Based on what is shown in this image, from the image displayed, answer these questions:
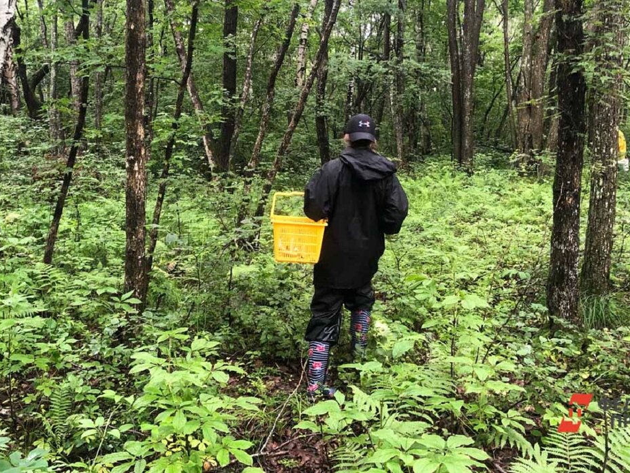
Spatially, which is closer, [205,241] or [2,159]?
[205,241]

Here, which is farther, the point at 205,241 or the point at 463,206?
the point at 463,206

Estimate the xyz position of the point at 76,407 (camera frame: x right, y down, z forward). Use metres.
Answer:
(-1.74, 1.24, 3.30)

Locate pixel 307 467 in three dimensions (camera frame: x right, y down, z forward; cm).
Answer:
(-5, 156, 316)

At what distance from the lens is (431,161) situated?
1865cm

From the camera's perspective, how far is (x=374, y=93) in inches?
922

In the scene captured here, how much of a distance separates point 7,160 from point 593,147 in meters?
11.3

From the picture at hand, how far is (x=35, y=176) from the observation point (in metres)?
6.08

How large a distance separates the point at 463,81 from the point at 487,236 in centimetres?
1022

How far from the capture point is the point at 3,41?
18.8ft

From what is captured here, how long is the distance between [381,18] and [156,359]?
24129 millimetres

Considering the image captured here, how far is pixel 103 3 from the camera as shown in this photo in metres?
13.6

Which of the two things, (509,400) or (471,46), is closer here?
(509,400)

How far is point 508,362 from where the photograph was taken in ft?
10.5

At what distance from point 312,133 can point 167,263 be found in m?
17.1

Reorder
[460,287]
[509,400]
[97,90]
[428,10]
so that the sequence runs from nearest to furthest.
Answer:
1. [509,400]
2. [460,287]
3. [97,90]
4. [428,10]

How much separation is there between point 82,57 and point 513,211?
8598 mm

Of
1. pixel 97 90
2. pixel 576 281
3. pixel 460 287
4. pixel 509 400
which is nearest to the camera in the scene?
pixel 509 400

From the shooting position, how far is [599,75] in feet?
14.3

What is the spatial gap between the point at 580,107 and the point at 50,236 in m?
5.89

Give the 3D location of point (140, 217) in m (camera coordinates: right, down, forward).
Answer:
(-1.72, -0.19, 4.51)

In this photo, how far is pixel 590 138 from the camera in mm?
5937

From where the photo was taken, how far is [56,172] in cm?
533
